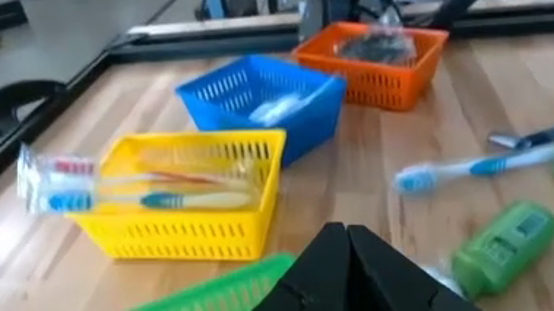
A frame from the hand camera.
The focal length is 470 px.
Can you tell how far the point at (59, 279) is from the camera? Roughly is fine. About 0.38 meters
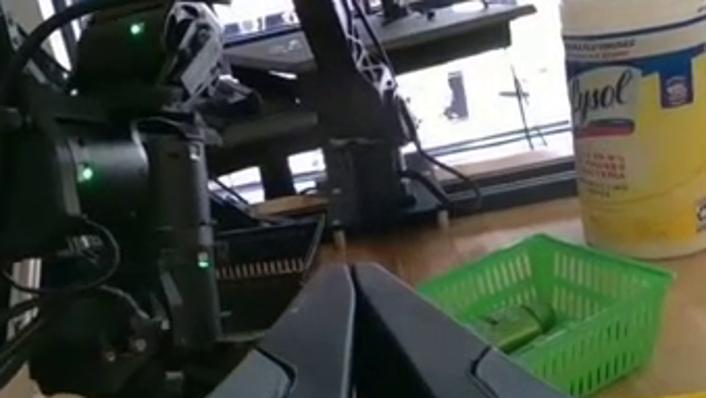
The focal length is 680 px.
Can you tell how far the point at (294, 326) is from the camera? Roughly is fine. About 0.08 meters
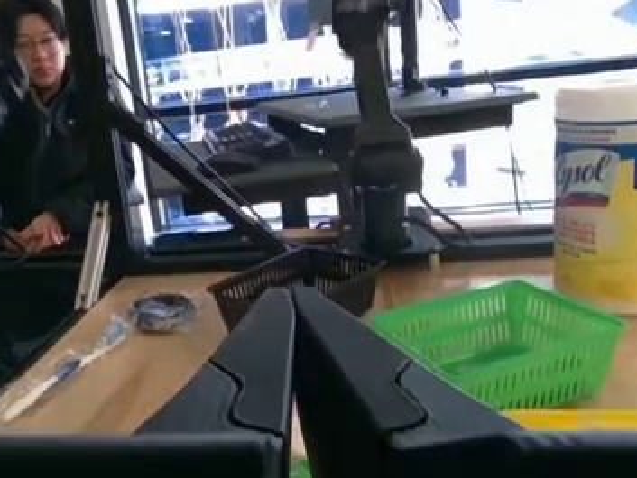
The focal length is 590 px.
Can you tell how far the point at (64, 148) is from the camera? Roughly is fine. About 1.58 meters
